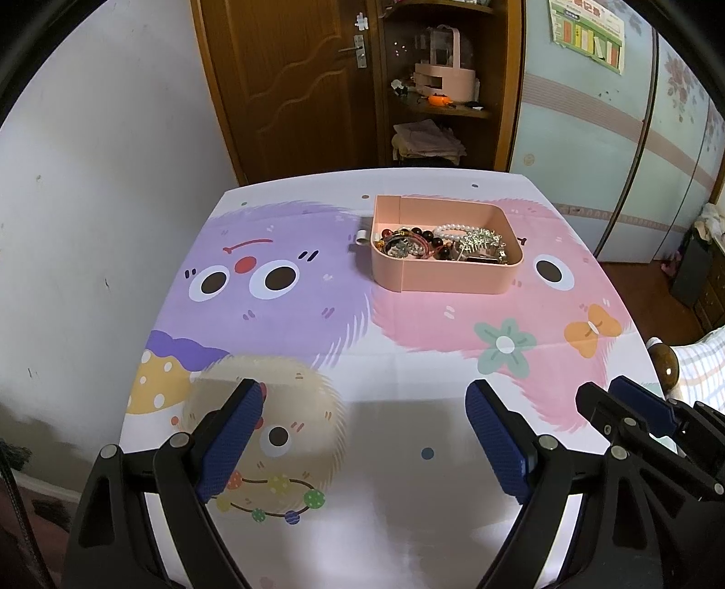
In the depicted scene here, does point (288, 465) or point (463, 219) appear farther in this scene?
point (463, 219)

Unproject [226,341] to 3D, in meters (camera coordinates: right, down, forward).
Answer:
(-0.151, 0.051, 0.283)

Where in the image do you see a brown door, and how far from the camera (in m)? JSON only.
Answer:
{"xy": [290, 81], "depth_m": 1.102}

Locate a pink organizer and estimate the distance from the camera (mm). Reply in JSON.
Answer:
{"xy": [447, 79], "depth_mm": 750}

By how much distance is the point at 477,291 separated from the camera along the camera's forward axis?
30.1 centimetres

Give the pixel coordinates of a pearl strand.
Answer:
[454, 229]

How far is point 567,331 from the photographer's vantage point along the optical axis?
0.855ft

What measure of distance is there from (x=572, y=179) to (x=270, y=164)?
157.2cm

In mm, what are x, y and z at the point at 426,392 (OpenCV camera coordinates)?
(57, 86, 235)

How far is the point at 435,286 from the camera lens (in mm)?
303

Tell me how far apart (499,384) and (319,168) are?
1.580m

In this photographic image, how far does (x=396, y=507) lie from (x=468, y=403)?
13.6 centimetres

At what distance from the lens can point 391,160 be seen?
4.822 feet

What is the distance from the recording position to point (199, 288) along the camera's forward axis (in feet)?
1.124

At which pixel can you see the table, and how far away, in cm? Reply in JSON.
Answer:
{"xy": [408, 373], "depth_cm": 24.9}

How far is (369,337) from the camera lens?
10.92 inches

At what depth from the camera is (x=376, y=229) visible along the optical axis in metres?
0.374

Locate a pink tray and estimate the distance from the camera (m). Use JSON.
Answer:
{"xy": [447, 275], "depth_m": 0.287}

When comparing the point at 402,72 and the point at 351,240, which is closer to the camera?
the point at 351,240

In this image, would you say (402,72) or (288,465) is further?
(402,72)

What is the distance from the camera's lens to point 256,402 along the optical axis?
4.07 inches

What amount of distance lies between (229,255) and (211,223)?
127 mm
